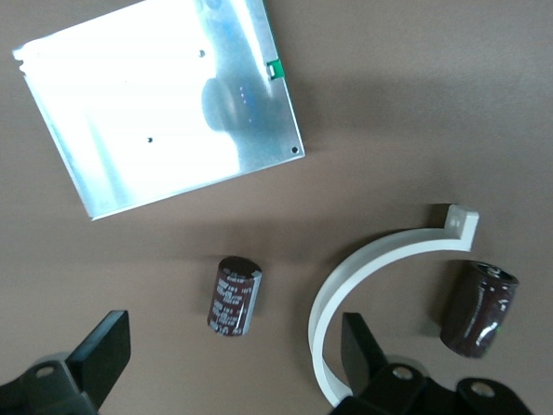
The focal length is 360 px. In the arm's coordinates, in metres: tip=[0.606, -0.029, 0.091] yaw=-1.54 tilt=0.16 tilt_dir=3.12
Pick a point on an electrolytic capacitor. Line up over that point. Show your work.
Electrolytic capacitor: pixel (236, 297)
Spot straight below the gripper: (244, 250)
Gap right in the picture ≈ -0.005 m
Gap up in the picture ≈ -0.021 m
Picture right, in the arm's axes = (cos(yaw), sin(yaw)) = (cos(-1.54), sin(-1.54)) = (0.031, -1.000)
Picture up, in the arm's axes = (-sin(yaw), cos(yaw)) = (1.000, 0.031)
Move = gap right × picture right + gap up × picture up = -0.005 × (0.031, -1.000) + (-0.021) × (1.000, 0.031) = (-0.021, 0.004) m
Goal = tip + move = (0.606, -0.029) + (-0.021, 0.004) = (0.585, -0.025) m
Length of the move = √((-0.021)² + 0.004²) = 0.021 m
Lined up to begin with (within 0.02 m)? 0.021 ≥ 0.02, so no
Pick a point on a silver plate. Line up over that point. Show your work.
Silver plate: pixel (157, 99)
Spot straight below the gripper: (244, 250)
Gap right in the picture ≈ -0.041 m
Gap up in the picture ≈ 0.104 m
Picture right, in the arm's axes = (cos(yaw), sin(yaw)) = (cos(-1.54), sin(-1.54)) = (0.031, -1.000)
Picture up, in the arm's axes = (-sin(yaw), cos(yaw)) = (1.000, 0.031)
Move = gap right × picture right + gap up × picture up = -0.041 × (0.031, -1.000) + 0.104 × (1.000, 0.031) = (0.103, 0.044) m
Goal = tip + move = (0.606, -0.029) + (0.103, 0.044) = (0.709, 0.015) m
Length of the move = √(0.103² + 0.044²) = 0.112 m
Lined up to begin with (within 0.02 m)? 0.112 ≥ 0.02, so no
